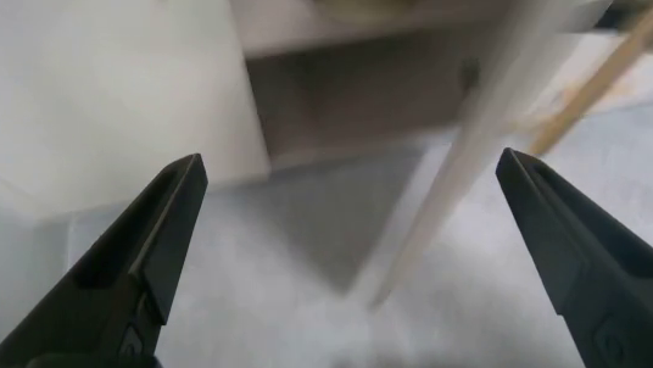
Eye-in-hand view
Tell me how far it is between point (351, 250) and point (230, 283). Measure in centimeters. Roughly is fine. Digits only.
25
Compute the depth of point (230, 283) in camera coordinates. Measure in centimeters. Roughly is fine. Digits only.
78
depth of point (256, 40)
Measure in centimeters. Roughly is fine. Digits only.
48
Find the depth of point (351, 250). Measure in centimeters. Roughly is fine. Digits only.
82
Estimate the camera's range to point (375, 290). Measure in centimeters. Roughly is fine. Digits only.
78
